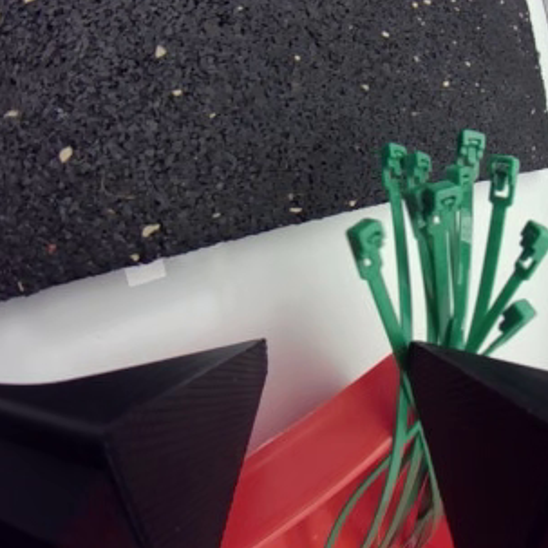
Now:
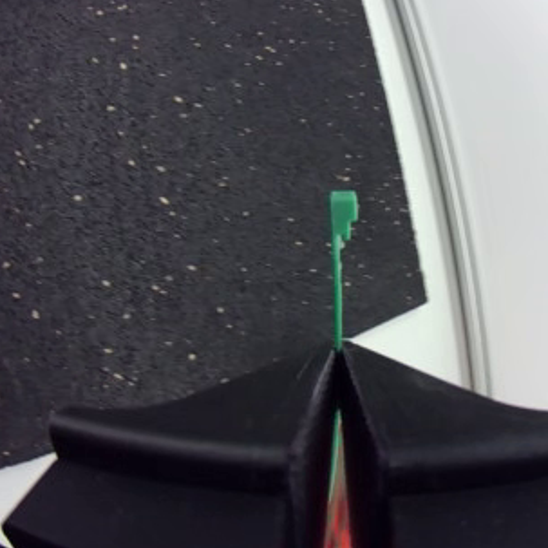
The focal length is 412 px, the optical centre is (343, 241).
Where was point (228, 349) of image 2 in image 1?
[164, 150]
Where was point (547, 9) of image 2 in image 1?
out of view
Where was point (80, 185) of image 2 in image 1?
out of view
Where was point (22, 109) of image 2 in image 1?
out of view
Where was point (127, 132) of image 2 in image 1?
out of view
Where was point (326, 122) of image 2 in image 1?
out of view
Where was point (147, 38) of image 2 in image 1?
out of view
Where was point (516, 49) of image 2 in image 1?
out of view
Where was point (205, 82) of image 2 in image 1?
out of view
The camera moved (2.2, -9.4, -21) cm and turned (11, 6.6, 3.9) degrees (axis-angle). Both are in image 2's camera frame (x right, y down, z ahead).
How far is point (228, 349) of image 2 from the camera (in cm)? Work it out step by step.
Match in image 1: (164, 150)
Lens distortion: too large to triangulate
Depth by eye ≈ 33.0 cm
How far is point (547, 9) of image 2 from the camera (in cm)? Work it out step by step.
Match in image 1: out of view, so can't triangulate
Depth by eye ≈ 46.8 cm
